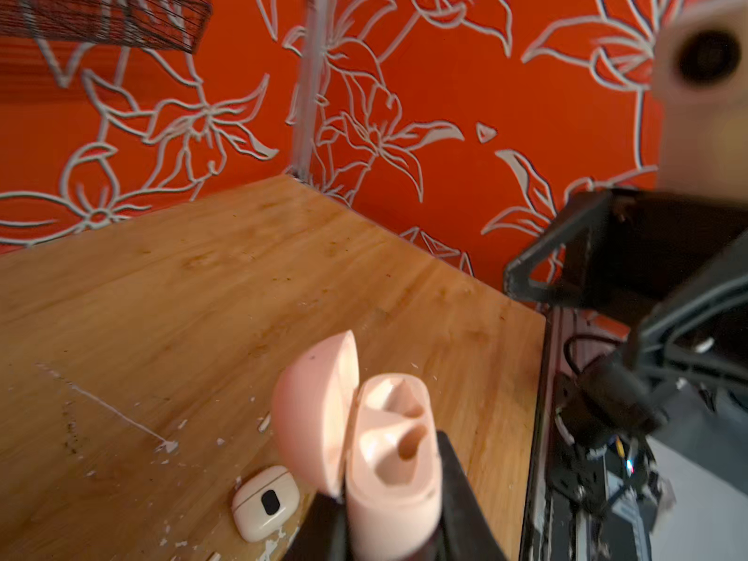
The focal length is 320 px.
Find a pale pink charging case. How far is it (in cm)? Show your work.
Position in the image: (365, 439)
Edges: (315, 486), (429, 398)
Apparent size = sqrt((429 - 315)^2 + (486 - 398)^2) = 144 px
True size: about 3.2 cm
Depth = focal length * true size / apparent size = 320 * 3.2 / 144 = 7.1 cm
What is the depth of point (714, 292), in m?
0.108
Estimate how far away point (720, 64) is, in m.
0.139
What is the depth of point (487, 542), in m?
0.061
